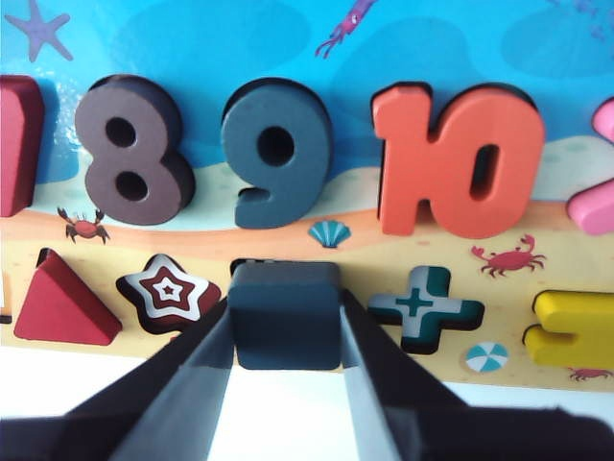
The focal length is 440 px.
which one closer to camera, point (587, 118) or point (557, 327)? Point (587, 118).
in the picture how much farther away point (14, 295) is than point (104, 139) Around 4.2 centimetres.
How far does point (14, 295) sit from the cube at (286, 311)? Around 10.9 centimetres.
Estimate the camera's range to the cube at (286, 311). Around 12.1 centimetres.
Give me the range from the camera to point (550, 60). Around 10.5 centimetres.
What depth does the camera see point (317, 29) at? Around 10.7 centimetres.
Point (273, 100) — depth? Around 11.0 centimetres.
How far would I have to move to get from point (587, 118) to point (273, 100) in a straight line? Around 7.9 centimetres.
